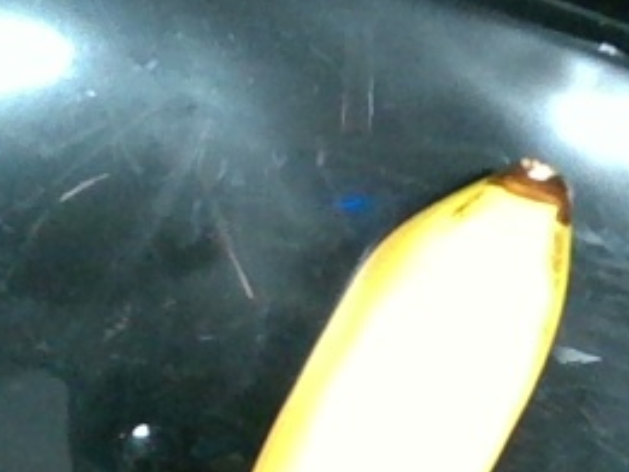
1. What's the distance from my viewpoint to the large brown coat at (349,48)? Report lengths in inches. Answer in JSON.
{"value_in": null}
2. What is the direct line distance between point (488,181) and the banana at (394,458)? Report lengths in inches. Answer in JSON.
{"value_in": 1.9}
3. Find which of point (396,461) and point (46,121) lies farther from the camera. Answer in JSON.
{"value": "point (46,121)"}
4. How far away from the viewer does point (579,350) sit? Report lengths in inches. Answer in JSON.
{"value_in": 7.1}
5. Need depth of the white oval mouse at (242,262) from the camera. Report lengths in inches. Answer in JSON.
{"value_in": null}
